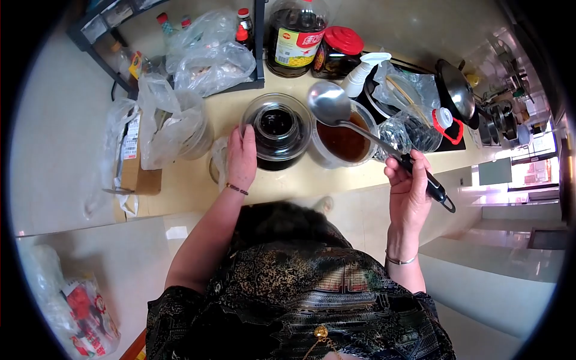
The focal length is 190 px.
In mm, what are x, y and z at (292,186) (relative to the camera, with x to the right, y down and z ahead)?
(1, 16, 543)

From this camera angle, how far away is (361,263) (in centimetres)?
23.1

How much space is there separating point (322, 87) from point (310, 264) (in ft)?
0.969

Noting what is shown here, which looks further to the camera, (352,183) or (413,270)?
(352,183)

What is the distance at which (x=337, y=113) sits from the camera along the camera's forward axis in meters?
0.323

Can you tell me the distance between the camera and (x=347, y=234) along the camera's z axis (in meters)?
1.461

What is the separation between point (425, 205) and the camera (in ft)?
0.705

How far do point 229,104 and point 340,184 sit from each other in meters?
0.427

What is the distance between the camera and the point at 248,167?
0.317m

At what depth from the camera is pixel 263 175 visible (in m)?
0.509

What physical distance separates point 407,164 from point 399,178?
0.035 metres

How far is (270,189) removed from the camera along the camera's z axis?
51.7 cm

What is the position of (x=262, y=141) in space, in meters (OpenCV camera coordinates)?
(-0.058, -0.078, 0.354)

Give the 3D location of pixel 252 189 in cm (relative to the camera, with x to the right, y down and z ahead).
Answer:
(-10.8, 2.3, 50.7)

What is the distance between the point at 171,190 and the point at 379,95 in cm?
70.1

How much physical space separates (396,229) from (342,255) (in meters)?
0.100

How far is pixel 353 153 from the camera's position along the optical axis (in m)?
0.475

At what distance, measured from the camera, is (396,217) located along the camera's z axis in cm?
25.4

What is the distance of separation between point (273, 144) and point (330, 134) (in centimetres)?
19.0
